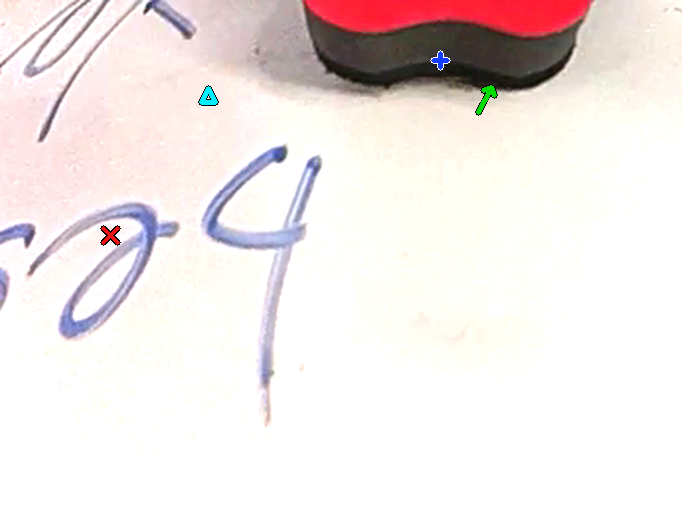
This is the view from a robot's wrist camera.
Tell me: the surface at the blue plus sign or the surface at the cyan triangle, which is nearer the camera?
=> the surface at the blue plus sign
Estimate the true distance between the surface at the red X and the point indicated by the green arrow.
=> 6.1 cm
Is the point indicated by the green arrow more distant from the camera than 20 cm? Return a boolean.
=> false
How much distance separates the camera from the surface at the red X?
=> 10.0 cm
